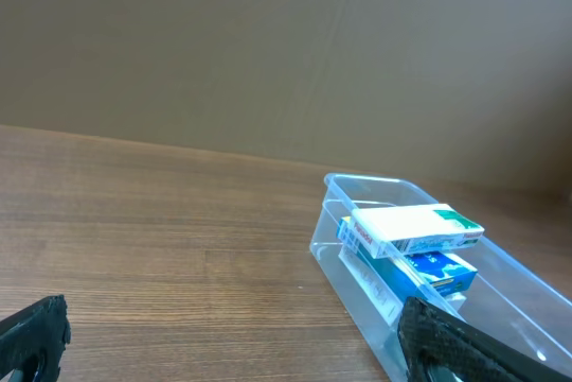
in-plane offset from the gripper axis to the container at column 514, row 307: Right 25 cm, down 16 cm
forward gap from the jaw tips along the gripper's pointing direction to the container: 16 cm
